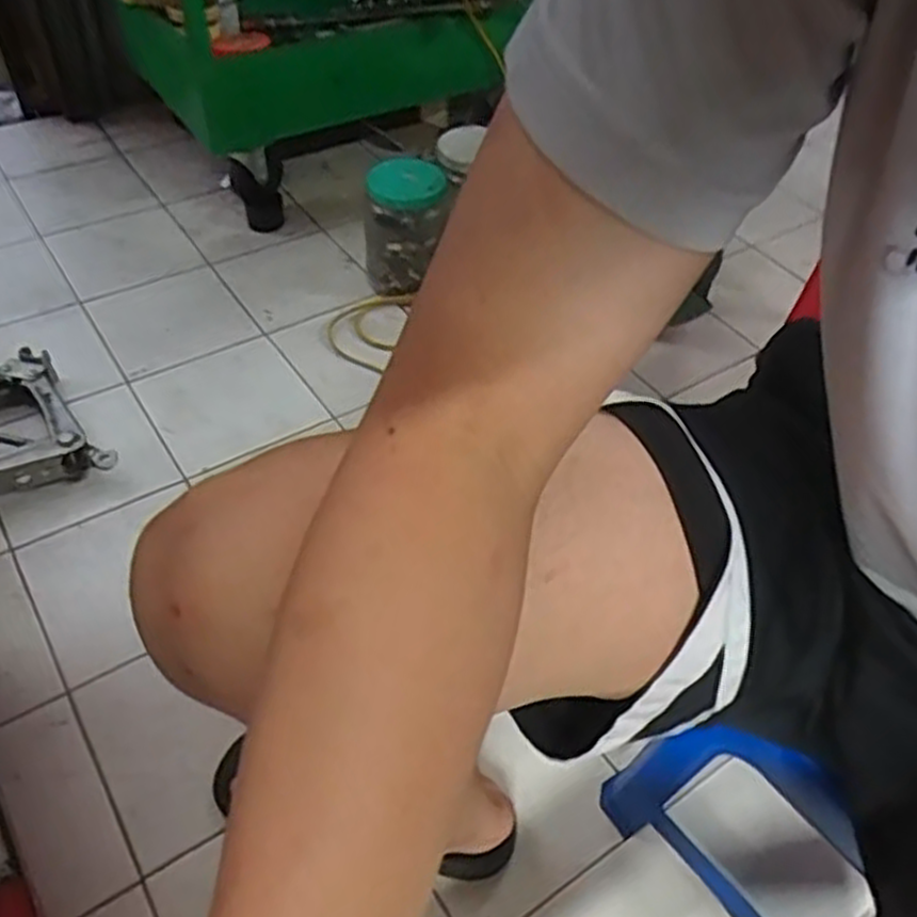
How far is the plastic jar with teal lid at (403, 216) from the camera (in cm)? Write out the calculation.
Edge pixels: (410, 156), (406, 294)
Real size ≈ 20.0 cm
Apparent size = √((410 - 406)² + (294 - 156)²) = 138 px
Focal length ≈ 820 px
Depth = focal length · real size / apparent size = 820 · 20.0 / 138 = 118.8 cm
